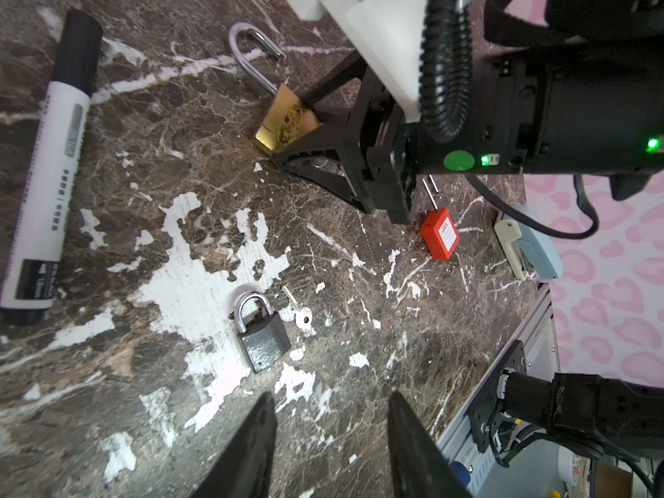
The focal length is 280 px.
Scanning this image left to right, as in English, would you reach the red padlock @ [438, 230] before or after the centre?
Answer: after
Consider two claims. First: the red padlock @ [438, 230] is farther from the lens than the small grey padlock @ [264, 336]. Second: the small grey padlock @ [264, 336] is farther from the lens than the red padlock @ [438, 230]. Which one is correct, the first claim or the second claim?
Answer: the first claim
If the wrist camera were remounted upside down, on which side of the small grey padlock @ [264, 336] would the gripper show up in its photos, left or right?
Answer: left
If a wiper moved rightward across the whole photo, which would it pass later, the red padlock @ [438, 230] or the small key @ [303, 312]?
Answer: the red padlock
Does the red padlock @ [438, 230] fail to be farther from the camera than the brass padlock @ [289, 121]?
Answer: no
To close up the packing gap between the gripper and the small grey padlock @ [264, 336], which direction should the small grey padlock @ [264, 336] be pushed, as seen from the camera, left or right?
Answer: right
